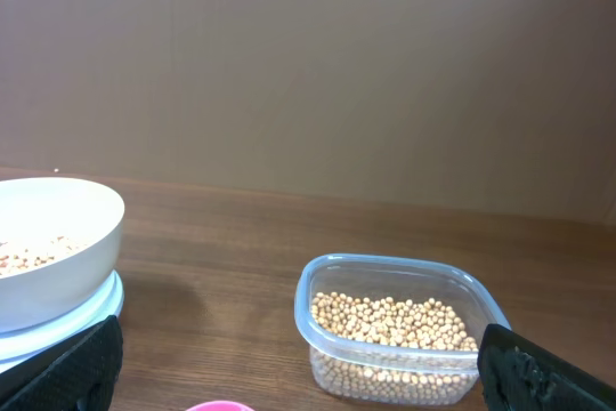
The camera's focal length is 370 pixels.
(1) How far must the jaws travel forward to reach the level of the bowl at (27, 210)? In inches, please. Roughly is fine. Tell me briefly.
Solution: The bowl at (27, 210) is 10 inches ahead.
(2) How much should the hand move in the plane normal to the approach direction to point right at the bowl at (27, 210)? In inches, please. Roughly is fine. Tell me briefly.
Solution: Shift 11 inches left and 3 inches down.
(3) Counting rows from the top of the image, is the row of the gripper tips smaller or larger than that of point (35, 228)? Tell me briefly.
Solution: The row number is larger for the gripper tips.
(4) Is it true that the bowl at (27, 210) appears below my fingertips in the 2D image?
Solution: No.
